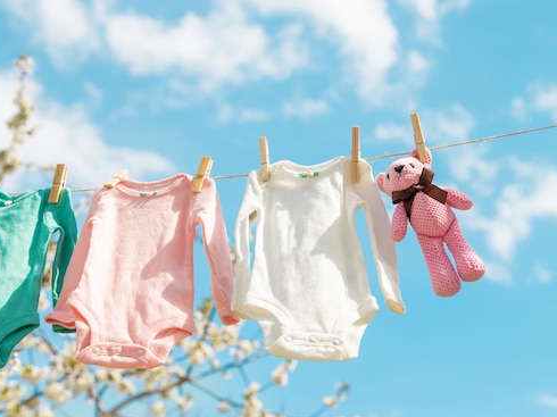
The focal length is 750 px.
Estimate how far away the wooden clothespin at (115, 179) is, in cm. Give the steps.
Edges: (104, 187), (128, 171)
Real span ≈ 11.4 cm
Apparent span = sqrt((128 - 104)^2 + (187 - 171)^2) = 29 px
Distance from the camera = focal length * real span / apparent span = 750 * 11.4 / 29 = 294.8 cm
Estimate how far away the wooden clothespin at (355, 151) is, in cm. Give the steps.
Edges: (355, 126), (354, 183)
Real span ≈ 20.6 cm
Apparent span = sqrt((355 - 354)^2 + (183 - 126)^2) = 57 px
Distance from the camera = focal length * real span / apparent span = 750 * 20.6 / 57 = 271.1 cm
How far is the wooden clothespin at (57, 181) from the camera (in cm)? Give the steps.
Edges: (63, 163), (53, 203)
Real span ≈ 16.5 cm
Apparent span = sqrt((63 - 53)^2 + (203 - 163)^2) = 41 px
Distance from the camera = focal length * real span / apparent span = 750 * 16.5 / 41 = 301.8 cm
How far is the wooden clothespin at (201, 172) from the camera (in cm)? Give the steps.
Edges: (209, 156), (194, 193)
Real span ≈ 14.9 cm
Apparent span = sqrt((209 - 194)^2 + (193 - 156)^2) = 40 px
Distance from the camera = focal length * real span / apparent span = 750 * 14.9 / 40 = 279.4 cm
